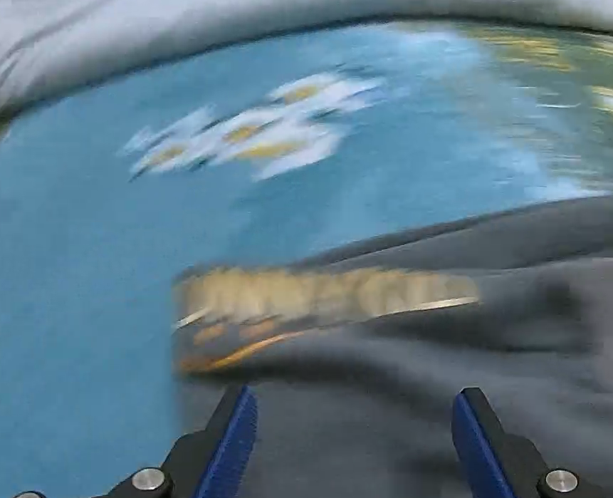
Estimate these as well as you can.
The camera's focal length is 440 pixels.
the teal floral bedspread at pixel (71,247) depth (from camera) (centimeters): 29
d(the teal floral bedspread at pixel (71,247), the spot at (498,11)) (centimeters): 57
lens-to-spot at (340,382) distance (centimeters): 17
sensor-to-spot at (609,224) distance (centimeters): 21
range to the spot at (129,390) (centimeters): 21
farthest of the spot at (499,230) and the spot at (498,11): spot at (498,11)
